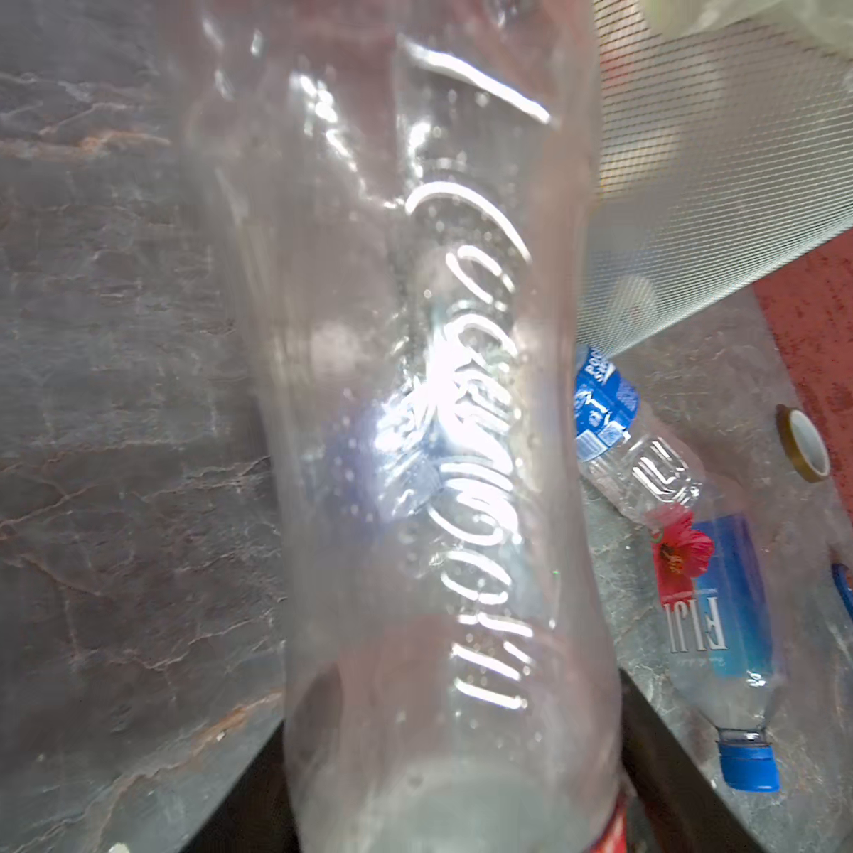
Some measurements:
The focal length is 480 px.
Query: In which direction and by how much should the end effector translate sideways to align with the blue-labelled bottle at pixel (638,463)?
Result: right 11.3 cm
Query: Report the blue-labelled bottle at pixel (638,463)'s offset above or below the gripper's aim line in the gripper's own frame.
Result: down 7.4 cm
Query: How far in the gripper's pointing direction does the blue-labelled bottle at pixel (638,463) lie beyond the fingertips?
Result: 20.5 cm
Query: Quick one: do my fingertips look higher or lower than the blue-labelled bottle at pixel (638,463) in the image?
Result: lower
